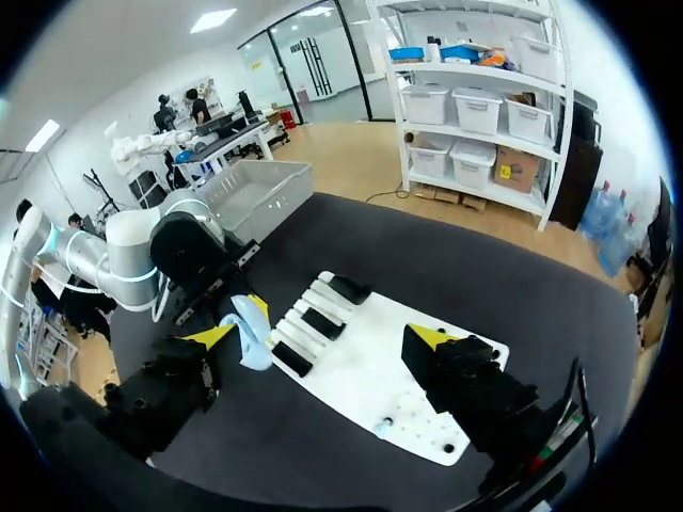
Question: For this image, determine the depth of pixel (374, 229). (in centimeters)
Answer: 40.1 centimeters

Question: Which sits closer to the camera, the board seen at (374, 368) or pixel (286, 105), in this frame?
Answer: the board seen at (374, 368)

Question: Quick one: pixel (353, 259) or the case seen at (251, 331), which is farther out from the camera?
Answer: pixel (353, 259)

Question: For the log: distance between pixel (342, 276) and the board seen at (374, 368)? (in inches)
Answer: 5.1 inches

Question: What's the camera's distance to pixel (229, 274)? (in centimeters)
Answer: 22.0 centimeters

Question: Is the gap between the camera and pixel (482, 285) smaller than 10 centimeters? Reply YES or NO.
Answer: NO

